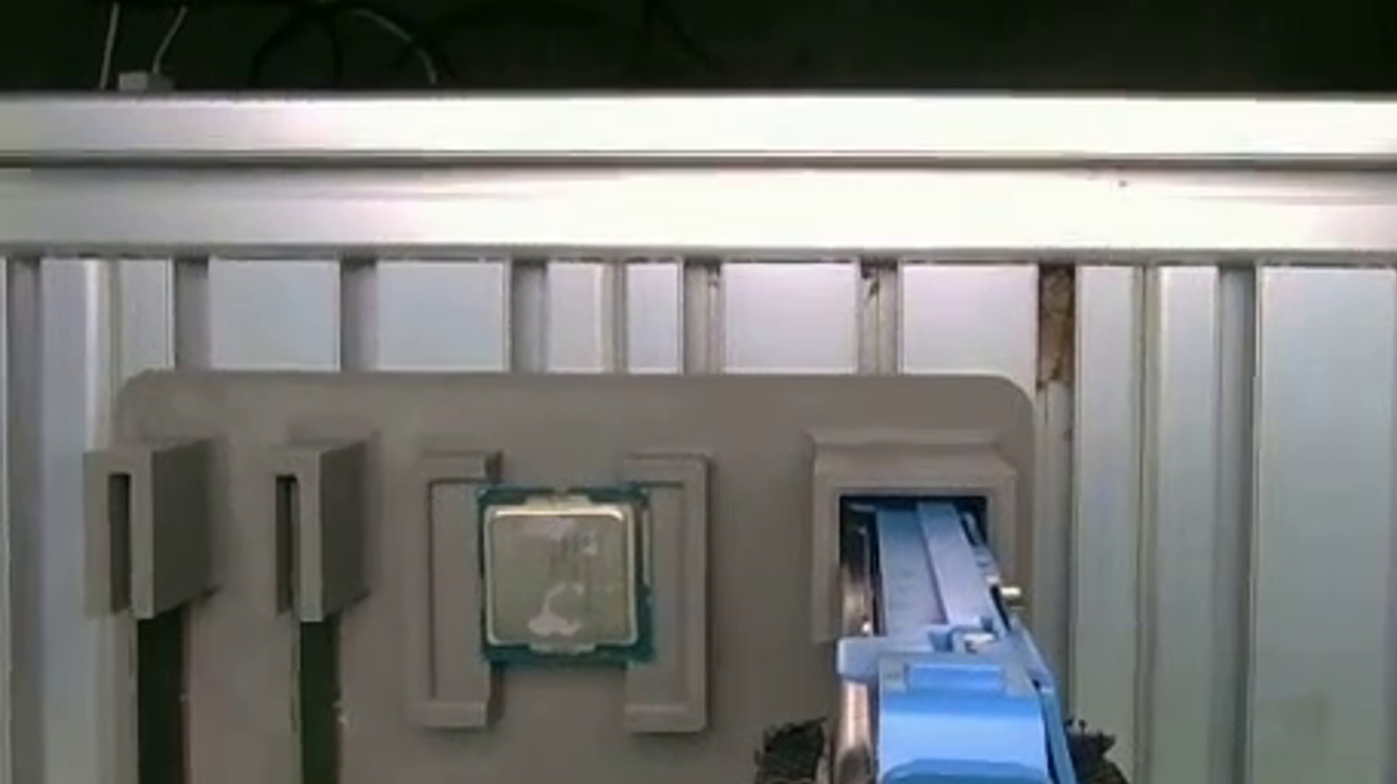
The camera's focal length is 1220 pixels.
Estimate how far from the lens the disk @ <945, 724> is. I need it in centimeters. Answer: About 12.8 cm.
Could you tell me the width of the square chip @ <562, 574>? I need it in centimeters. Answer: Around 3.5 cm, I'd say.
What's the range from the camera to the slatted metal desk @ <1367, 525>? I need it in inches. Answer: Close to 10.6 in.
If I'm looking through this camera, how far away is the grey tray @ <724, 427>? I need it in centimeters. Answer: That's 26.5 cm.
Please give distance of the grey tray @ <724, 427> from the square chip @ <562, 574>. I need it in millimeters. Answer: I'd say 46 mm.
